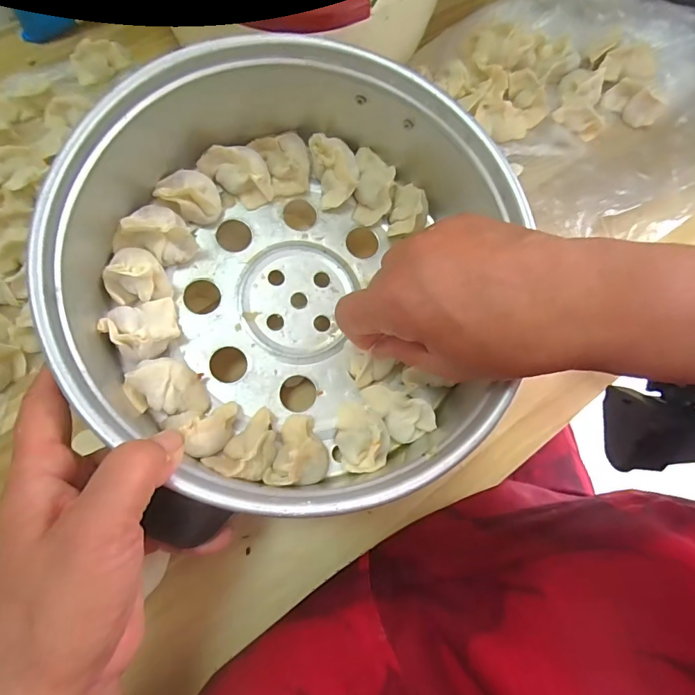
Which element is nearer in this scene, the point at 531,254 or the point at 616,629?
the point at 616,629

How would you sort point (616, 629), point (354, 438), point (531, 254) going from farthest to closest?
point (354, 438), point (531, 254), point (616, 629)

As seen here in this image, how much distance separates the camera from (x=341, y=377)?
0.305 metres

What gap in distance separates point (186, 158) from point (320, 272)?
0.121 metres

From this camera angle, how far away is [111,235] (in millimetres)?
284

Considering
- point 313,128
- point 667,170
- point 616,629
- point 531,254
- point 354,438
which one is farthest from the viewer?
point 667,170

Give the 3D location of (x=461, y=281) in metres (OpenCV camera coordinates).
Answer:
(0.050, -0.029, 0.195)

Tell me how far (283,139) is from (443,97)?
113 millimetres

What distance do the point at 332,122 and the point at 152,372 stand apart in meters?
0.213

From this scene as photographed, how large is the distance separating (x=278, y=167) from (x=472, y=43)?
0.797 feet

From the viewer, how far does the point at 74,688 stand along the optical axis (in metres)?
0.157

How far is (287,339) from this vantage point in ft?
1.005

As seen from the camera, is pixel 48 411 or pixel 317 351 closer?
pixel 48 411

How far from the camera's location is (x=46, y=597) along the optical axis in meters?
0.153

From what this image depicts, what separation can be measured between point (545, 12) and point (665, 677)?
0.510 metres

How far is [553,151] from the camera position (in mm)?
390

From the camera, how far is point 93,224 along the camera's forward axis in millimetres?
259

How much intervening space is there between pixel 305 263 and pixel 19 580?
0.233m

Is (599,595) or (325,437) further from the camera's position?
(325,437)

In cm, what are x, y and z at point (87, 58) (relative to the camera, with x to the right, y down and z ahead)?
(-23.2, -25.8, 39.5)

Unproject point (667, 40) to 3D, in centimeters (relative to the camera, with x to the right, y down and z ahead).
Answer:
(30.0, -28.7, 41.5)

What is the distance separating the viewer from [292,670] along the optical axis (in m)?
0.187

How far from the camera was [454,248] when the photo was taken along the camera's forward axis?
20.0cm
